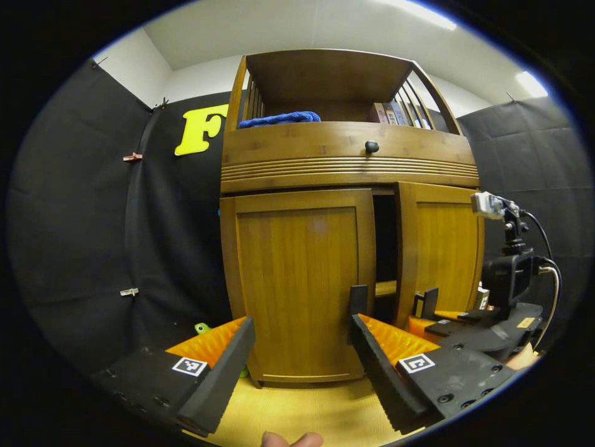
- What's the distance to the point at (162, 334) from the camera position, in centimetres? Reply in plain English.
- Maybe 71.8 cm.
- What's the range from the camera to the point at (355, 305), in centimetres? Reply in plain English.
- Somewhere near 31.0 cm.
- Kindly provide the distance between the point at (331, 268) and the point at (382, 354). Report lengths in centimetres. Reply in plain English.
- Roughly 27.1 cm in a straight line.
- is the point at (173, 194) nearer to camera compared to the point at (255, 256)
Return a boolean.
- False
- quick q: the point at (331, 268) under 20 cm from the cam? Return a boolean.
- False
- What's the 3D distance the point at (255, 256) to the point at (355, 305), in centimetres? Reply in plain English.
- Looks like 20.6 cm.
